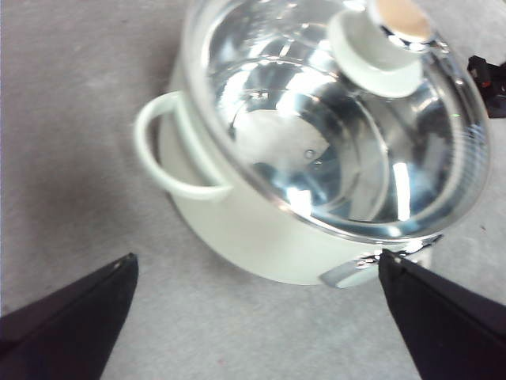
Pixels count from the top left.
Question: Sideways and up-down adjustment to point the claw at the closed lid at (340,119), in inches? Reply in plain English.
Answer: Relative to where the gripper currently aims, the closed lid at (340,119) lies 3.3 inches right and 0.4 inches up.

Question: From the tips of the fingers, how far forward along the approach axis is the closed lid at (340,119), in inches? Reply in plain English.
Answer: Depth-wise, along the approach, the closed lid at (340,119) lies in front of the fingers by 10.3 inches.

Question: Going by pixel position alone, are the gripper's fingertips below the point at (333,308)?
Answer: No.

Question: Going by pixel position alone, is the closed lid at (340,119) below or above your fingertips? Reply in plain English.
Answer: The closed lid at (340,119) appears above the fingertips in the shot.

